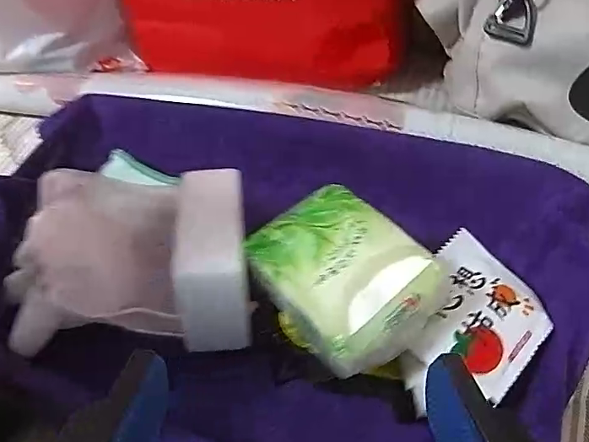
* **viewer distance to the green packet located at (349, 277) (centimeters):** 19.5
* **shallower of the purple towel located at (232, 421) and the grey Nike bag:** purple towel
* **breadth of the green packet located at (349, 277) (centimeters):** 5.5
